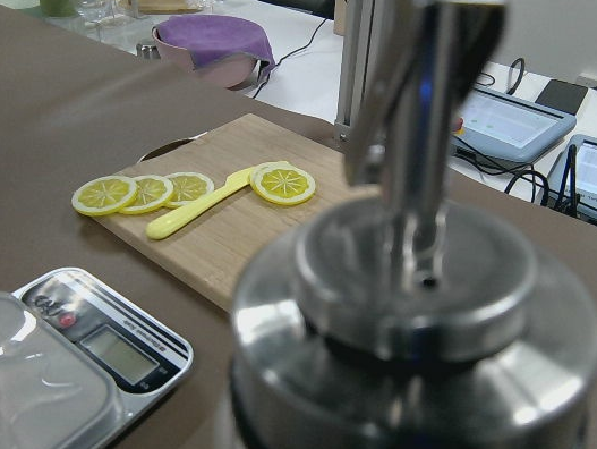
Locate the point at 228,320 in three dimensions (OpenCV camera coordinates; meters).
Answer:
(-0.053, 0.072, 0.399)

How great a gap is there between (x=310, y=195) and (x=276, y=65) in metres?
0.672

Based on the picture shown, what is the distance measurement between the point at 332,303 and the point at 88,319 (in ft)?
0.909

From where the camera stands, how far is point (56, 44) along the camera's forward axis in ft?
2.786

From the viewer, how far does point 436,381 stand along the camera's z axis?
13.9cm

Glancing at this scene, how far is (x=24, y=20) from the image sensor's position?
93.9cm

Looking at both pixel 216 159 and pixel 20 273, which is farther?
pixel 216 159

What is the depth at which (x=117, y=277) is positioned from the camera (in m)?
0.434

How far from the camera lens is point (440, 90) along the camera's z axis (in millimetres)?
123

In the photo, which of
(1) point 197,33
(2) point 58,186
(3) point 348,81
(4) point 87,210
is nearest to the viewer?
(4) point 87,210

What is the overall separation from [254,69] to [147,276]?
635 millimetres

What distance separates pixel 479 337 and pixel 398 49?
7.8cm

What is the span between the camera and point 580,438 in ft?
0.967

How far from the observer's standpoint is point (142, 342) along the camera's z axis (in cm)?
35.4

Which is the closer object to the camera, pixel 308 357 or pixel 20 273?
pixel 308 357

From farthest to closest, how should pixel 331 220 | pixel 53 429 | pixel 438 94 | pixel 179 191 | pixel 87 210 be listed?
pixel 179 191
pixel 87 210
pixel 53 429
pixel 331 220
pixel 438 94

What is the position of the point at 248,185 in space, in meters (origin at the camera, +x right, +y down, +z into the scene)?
(-0.048, -0.038, 0.513)

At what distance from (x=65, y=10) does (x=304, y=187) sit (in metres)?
0.780

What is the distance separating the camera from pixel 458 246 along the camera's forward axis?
0.156m

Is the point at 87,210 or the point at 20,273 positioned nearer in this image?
the point at 20,273

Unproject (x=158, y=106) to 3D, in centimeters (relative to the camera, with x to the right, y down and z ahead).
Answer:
(-18.1, -15.3, 68.7)

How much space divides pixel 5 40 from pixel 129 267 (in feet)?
2.046

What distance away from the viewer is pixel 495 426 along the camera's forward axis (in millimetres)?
135
